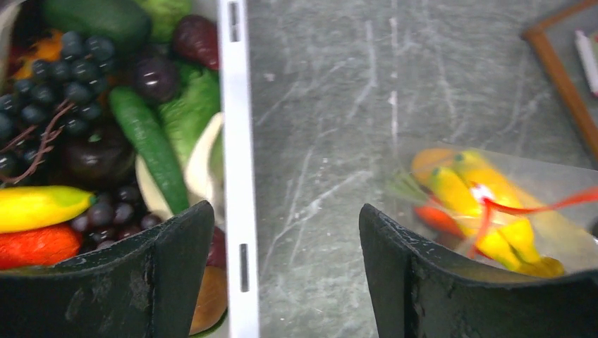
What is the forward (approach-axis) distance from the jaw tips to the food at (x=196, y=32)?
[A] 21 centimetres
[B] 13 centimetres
[A] 21 centimetres
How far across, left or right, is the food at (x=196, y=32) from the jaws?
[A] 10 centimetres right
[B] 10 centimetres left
[B] 10 centimetres left
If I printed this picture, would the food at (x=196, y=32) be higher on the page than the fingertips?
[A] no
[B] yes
[B] yes
